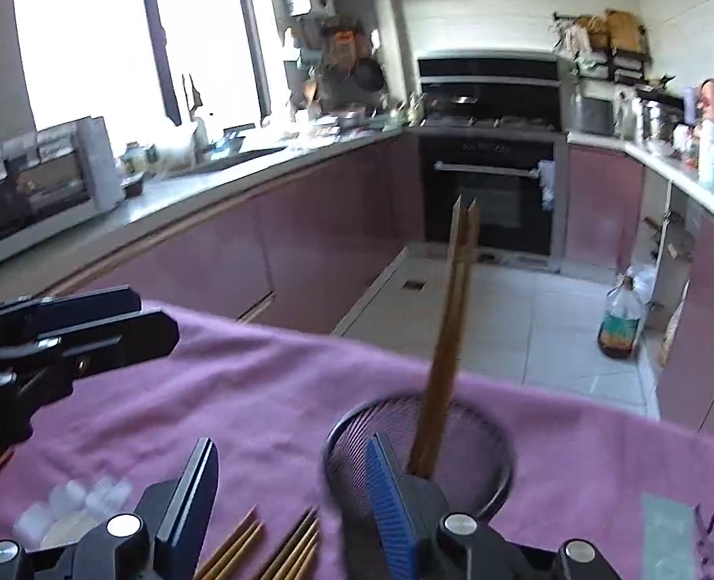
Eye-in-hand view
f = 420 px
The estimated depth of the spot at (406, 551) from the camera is 7.0 centimeters.
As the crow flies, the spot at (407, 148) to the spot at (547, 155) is 77.0 centimeters.
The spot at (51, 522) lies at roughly 22.0 centimeters from the camera.
